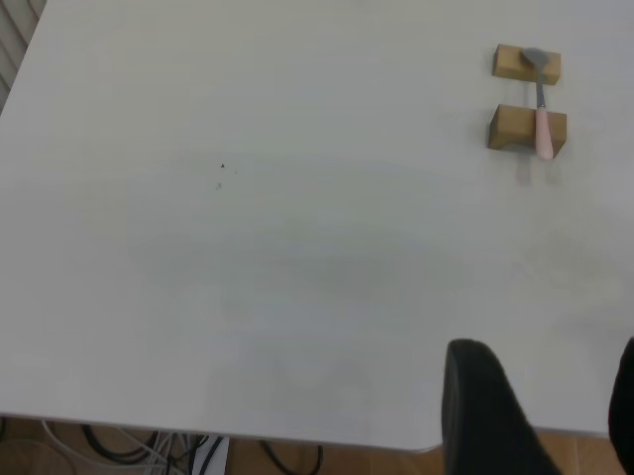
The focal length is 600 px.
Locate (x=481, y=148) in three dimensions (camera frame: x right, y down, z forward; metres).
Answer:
(0.145, -0.088, 0.557)

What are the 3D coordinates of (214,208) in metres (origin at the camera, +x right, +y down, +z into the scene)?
(-0.094, -0.032, 0.525)

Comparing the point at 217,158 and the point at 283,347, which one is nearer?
the point at 283,347

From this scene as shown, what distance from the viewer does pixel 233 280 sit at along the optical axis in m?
0.50

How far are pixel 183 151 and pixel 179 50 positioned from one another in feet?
0.39

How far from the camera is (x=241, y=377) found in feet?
1.52

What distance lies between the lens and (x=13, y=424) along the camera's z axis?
122.9cm

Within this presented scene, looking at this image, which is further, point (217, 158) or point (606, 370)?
point (217, 158)

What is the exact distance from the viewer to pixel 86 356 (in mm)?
468

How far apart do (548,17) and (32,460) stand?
118.4 cm

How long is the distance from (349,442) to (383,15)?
16.66 inches

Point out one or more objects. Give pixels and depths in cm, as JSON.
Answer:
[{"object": "spoon", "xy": [541, 109], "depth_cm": 52.8}]

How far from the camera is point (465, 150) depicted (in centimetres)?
55.6

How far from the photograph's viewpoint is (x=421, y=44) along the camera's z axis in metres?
0.61

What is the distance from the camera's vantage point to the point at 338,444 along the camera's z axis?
17.60 inches

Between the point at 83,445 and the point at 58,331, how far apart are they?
0.85 meters

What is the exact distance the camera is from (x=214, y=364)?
46.6cm

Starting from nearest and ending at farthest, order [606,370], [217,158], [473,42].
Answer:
[606,370], [217,158], [473,42]
